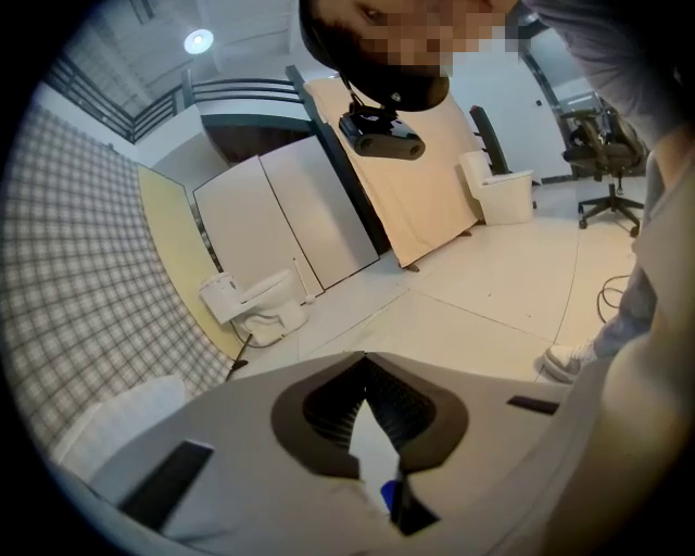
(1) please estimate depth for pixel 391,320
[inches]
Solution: approximately 31.7 in
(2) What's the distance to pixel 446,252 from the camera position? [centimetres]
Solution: approximately 123.6 cm
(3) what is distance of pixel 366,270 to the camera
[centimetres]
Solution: approximately 176.0 cm
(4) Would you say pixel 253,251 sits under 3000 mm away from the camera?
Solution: yes
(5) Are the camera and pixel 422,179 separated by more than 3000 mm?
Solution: no
